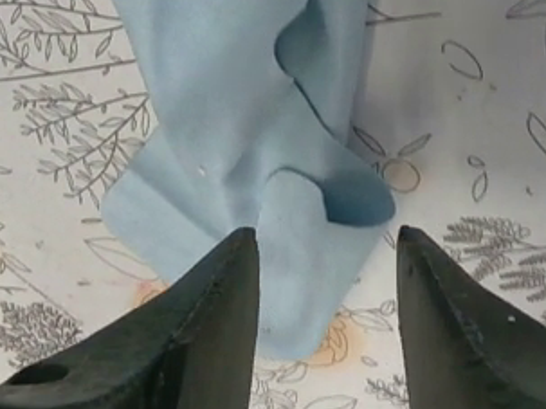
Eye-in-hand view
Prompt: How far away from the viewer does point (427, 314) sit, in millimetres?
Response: 105 mm

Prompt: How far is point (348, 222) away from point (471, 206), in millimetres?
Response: 30 mm

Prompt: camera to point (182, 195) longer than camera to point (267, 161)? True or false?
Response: true

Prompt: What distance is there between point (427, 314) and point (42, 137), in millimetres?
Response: 139 mm

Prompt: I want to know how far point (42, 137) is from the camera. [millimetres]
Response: 206 mm

